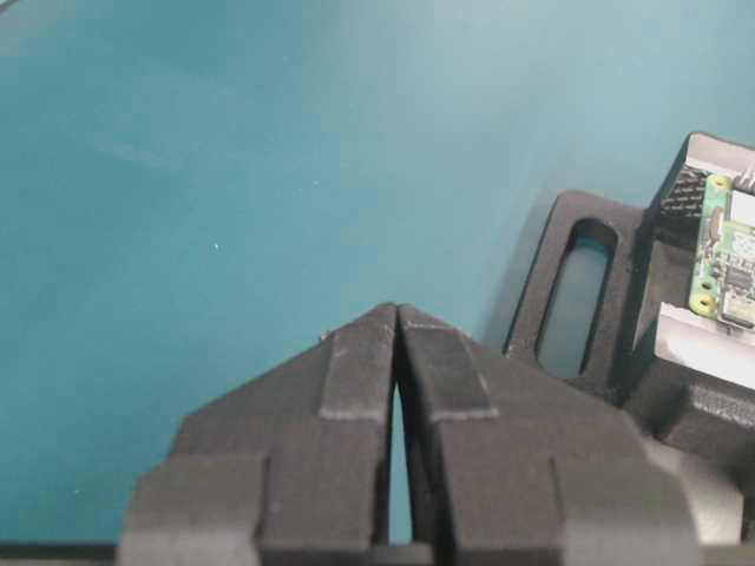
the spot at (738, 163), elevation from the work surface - 0.050 metres
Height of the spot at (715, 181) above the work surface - 0.050 metres
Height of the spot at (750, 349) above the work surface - 0.053 metres
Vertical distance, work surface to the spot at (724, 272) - 0.052 metres
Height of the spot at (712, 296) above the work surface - 0.052 metres
